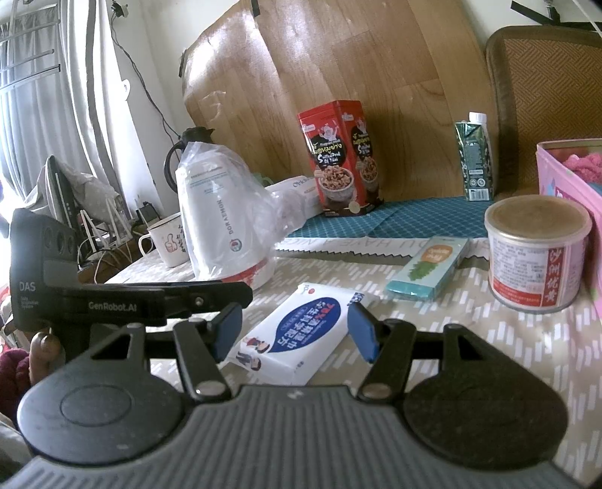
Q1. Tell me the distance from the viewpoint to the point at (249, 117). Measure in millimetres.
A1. 632 mm

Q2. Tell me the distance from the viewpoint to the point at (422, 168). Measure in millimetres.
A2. 441 mm

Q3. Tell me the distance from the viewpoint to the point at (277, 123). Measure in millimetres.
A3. 598 mm

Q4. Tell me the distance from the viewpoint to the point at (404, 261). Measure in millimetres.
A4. 249 mm

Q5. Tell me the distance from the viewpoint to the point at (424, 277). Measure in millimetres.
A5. 195 mm

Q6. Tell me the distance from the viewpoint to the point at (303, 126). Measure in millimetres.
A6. 432 mm

